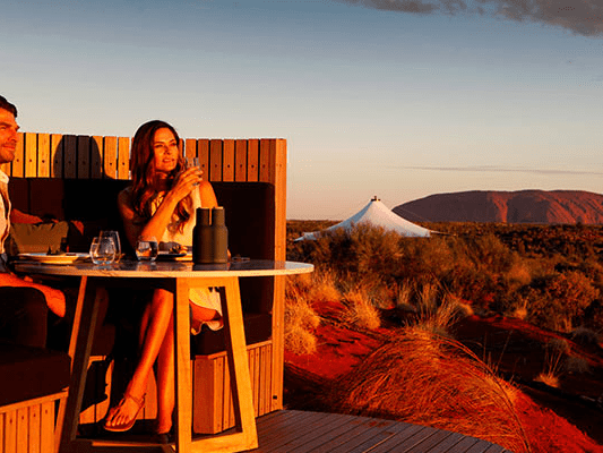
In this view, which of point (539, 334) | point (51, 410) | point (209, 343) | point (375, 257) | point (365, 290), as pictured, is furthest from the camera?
point (375, 257)

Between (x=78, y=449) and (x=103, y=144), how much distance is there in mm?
2710

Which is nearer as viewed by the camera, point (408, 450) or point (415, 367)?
point (408, 450)

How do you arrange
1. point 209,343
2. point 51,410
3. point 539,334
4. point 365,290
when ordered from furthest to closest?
1. point 365,290
2. point 539,334
3. point 209,343
4. point 51,410

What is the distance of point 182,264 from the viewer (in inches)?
134

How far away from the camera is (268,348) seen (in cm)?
486

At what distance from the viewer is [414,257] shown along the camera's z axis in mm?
16537

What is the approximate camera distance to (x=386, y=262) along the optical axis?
1635 centimetres

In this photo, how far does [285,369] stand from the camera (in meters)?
7.70

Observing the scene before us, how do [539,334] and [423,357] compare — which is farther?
[539,334]

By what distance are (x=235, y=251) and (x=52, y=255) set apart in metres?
1.49

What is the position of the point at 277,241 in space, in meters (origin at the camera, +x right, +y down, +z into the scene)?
(-0.15, 0.10, 4.93)

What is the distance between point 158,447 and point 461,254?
16480mm

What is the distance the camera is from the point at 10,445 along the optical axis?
2.88m

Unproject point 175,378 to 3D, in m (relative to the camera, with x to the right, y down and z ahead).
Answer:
(-0.54, 0.65, 3.32)

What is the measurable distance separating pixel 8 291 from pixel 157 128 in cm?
134

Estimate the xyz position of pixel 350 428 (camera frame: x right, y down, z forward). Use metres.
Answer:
(0.24, 1.02, 3.92)

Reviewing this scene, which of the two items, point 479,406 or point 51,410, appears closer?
point 51,410

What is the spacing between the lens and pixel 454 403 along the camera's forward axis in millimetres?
5244

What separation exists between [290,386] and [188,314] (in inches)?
162

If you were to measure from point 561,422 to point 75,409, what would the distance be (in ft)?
15.1

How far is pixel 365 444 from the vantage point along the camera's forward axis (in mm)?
3628

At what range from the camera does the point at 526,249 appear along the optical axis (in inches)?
1270
